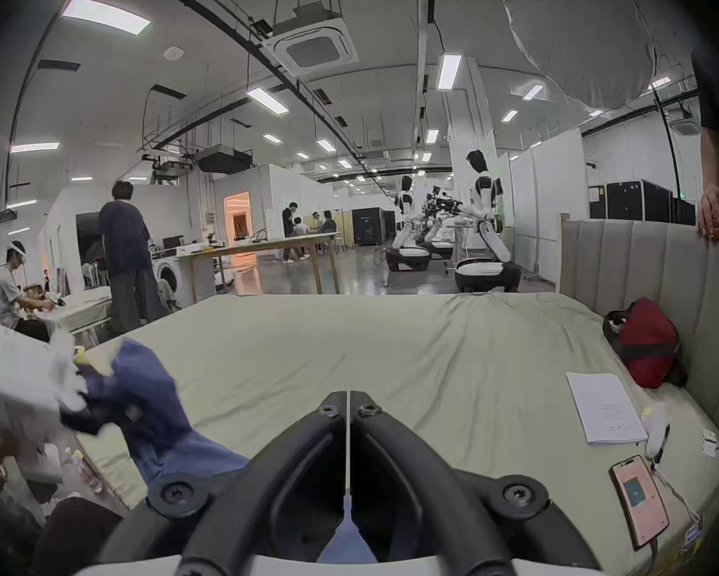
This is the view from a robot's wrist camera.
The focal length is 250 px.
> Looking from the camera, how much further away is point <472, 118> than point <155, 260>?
2.28 m
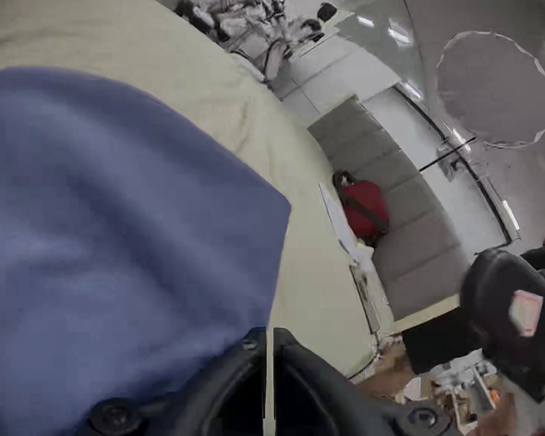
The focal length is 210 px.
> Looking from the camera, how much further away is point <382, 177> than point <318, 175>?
0.18 m
